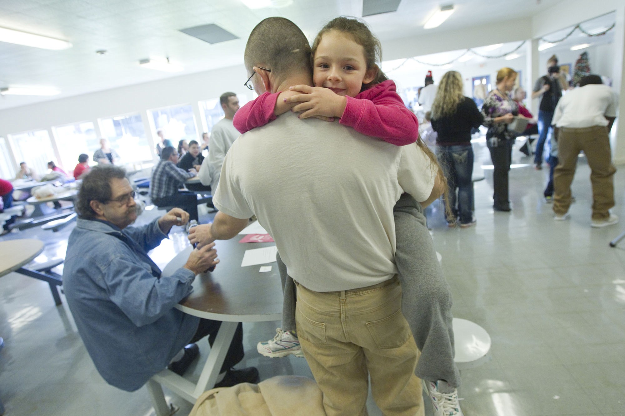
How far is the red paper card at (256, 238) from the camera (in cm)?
216.2
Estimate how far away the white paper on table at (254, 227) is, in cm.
233.8
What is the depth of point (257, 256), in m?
1.873
